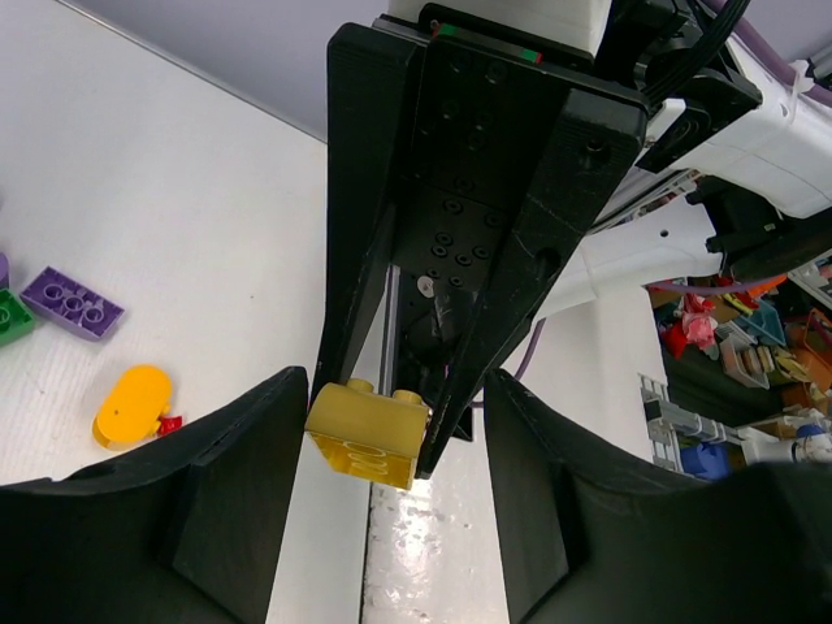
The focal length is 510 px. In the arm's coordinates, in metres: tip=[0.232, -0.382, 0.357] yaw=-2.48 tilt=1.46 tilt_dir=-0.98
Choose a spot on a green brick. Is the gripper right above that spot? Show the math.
Green brick: pixel (18, 328)
Spot straight below the gripper: (157, 531)
Offset right in the image ≈ -0.131 m
Offset up in the image ≈ 0.121 m
Image right, in the arm's axes = (cos(yaw), sin(yaw)) = (cos(-2.48), sin(-2.48)) = (-0.789, -0.614)
Image up, in the arm's axes = (-sin(yaw), cos(yaw)) = (0.614, -0.789)
Move = offset right × image right + offset up × image up = -0.131 × (-0.789, -0.614) + 0.121 × (0.614, -0.789) = (0.178, -0.015) m
New position = tip + move = (0.232, -0.382) + (0.178, -0.015) = (0.410, -0.397) m
Length of the move = √(0.178² + (-0.015)²) = 0.179 m
Lined up (within 0.02 m)? 0.179 ≥ 0.02, so no
